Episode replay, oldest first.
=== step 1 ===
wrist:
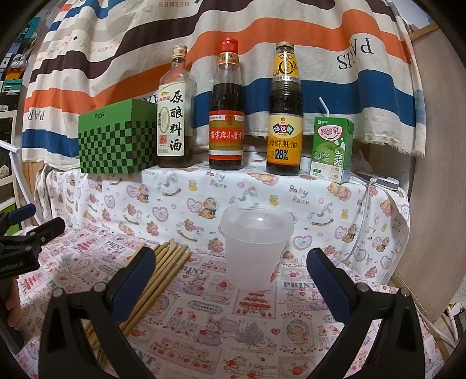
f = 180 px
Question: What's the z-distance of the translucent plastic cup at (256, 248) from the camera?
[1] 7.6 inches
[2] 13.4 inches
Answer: [1]

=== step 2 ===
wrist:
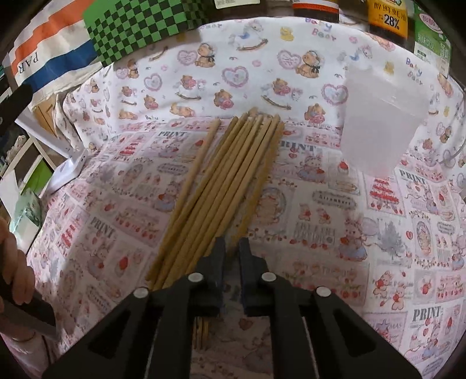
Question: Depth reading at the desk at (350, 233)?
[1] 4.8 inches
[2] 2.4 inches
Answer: [1]

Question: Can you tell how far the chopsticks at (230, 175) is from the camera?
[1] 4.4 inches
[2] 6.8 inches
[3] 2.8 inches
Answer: [2]

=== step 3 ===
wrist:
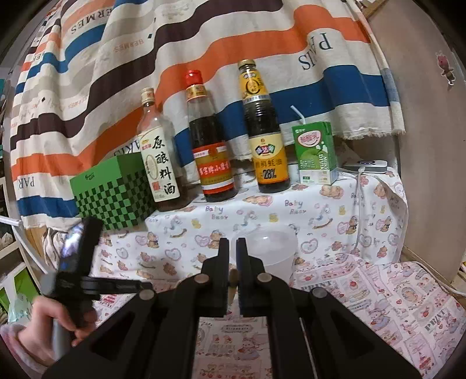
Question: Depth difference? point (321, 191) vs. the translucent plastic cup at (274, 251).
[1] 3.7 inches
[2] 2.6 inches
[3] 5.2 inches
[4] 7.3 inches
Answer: [2]

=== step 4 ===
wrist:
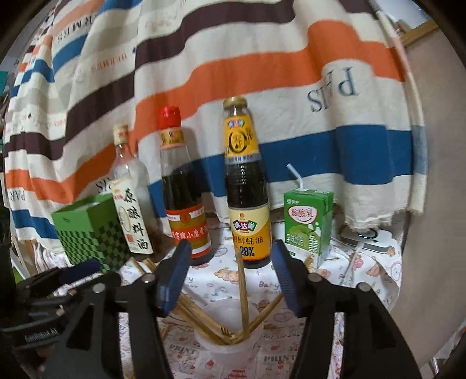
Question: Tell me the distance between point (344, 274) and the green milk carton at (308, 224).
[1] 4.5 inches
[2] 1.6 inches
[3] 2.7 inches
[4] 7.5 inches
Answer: [1]

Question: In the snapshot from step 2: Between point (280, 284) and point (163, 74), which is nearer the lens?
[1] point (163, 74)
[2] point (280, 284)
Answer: [2]

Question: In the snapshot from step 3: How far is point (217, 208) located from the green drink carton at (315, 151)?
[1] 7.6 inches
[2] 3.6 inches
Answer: [1]

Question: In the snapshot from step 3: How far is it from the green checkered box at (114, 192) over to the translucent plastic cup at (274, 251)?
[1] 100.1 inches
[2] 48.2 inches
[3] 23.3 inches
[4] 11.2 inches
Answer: [4]

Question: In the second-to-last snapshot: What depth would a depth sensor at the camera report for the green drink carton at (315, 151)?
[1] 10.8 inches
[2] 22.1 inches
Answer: [1]

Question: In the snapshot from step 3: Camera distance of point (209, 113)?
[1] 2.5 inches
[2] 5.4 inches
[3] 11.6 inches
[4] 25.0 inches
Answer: [3]

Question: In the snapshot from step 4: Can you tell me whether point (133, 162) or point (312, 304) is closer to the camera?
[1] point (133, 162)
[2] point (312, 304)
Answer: [2]

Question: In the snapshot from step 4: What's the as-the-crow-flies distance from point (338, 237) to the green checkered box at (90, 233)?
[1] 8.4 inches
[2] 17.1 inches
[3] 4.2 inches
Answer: [2]

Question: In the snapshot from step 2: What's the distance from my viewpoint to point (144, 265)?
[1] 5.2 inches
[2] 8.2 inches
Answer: [1]

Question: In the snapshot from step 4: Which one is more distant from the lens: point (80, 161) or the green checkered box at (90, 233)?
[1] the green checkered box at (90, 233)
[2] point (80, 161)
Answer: [2]

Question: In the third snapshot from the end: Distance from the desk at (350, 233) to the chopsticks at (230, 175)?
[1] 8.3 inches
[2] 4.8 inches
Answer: [2]

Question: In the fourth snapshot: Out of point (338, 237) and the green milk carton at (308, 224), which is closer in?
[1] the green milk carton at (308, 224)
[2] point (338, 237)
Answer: [1]

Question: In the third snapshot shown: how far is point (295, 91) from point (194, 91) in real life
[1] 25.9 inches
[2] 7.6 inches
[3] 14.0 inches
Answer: [2]

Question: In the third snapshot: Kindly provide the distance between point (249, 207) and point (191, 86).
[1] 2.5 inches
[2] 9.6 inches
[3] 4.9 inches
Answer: [2]

